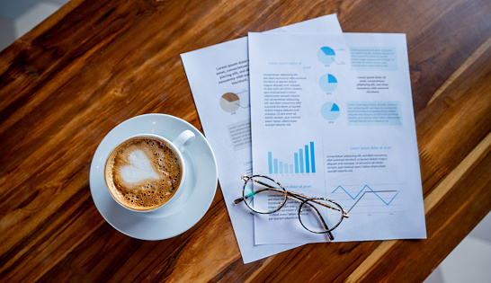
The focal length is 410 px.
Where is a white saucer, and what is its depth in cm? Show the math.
Position in the image: (174, 208)
Opposite edges: (112, 225), (203, 137)
Size in pixels = sqrt((203 - 112)^2 + (225 - 137)^2) = 127 px
Real size ≈ 15.4 cm
Depth = focal length * real size / size in pixels = 410 * 15.4 / 127 = 49.7 cm
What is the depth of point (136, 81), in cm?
52.2
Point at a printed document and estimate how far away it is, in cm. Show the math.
Position in the image: (235, 122)
Opposite edges: (235, 39), (245, 262)
Size in pixels = sqrt((245 - 235)^2 + (262 - 39)^2) = 223 px
Real size ≈ 28.9 cm
Depth = focal length * real size / size in pixels = 410 * 28.9 / 223 = 53.1 cm
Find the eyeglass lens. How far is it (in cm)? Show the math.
Position in the image: (320, 215)
Opposite edges: (299, 214), (342, 216)
Size in pixels = sqrt((342 - 299)^2 + (216 - 214)^2) = 43 px
Real size ≈ 5.5 cm
Depth = focal length * real size / size in pixels = 410 * 5.5 / 43 = 52.4 cm
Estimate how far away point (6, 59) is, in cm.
51.1
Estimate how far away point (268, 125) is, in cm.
53.1
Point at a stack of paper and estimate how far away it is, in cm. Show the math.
Position in the image: (312, 128)
Opposite edges: (218, 44), (424, 229)
Size in pixels = sqrt((424 - 218)^2 + (229 - 44)^2) = 277 px
Real size ≈ 36.4 cm
Depth = focal length * real size / size in pixels = 410 * 36.4 / 277 = 53.9 cm
